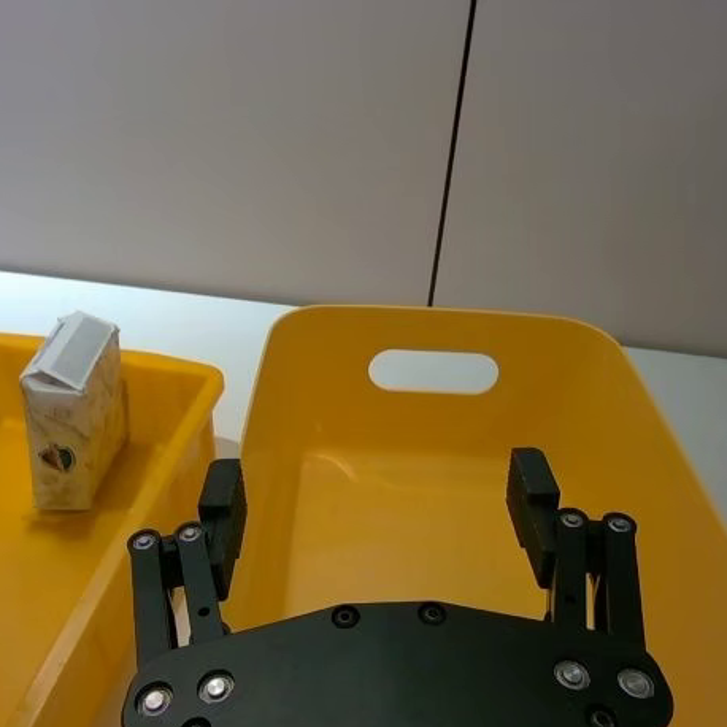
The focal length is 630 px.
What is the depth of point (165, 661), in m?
0.115
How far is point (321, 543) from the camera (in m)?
0.359
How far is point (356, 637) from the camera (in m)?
0.118
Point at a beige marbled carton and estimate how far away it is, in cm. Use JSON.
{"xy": [76, 411], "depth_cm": 31.3}
